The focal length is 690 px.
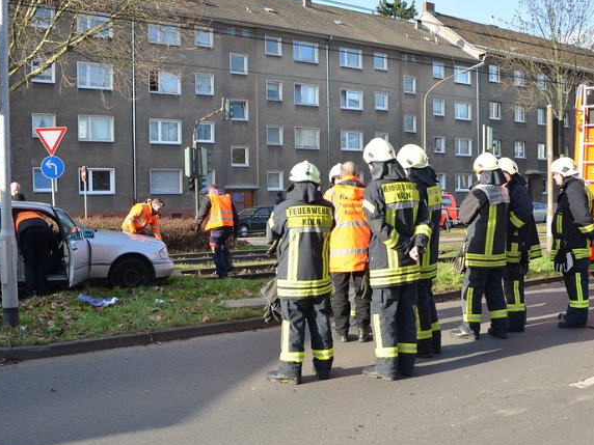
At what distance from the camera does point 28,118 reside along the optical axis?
3194cm

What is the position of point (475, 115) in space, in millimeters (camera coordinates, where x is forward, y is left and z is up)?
(50207, -12509, 7542)

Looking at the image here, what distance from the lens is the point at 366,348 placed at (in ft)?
24.2

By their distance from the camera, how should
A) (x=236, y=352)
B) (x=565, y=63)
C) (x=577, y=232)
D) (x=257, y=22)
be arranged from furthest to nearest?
(x=257, y=22)
(x=565, y=63)
(x=577, y=232)
(x=236, y=352)

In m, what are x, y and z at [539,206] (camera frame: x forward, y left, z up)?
(42.56, -14.38, 0.92)

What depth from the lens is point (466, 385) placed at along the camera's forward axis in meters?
6.01

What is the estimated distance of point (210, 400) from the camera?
17.9 ft

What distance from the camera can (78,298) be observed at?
914 centimetres

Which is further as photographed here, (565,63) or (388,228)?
(565,63)

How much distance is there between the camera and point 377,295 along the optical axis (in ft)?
20.2

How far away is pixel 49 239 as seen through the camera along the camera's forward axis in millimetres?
9643

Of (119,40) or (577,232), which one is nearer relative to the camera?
(577,232)

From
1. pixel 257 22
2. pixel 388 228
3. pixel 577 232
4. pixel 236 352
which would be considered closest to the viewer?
pixel 388 228

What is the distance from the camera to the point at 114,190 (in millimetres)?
34252

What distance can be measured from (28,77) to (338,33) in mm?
25577

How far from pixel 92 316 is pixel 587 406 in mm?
5380

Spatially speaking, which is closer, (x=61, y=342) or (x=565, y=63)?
(x=61, y=342)

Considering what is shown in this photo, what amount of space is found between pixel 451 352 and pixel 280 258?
240 centimetres

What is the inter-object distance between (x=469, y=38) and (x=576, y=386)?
1997 inches

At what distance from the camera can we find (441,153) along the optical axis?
47.7 m

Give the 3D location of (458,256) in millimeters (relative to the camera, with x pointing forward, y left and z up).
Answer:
(8818, -2002, -429)

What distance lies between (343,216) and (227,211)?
5.37 m

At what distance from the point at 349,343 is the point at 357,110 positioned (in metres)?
36.8
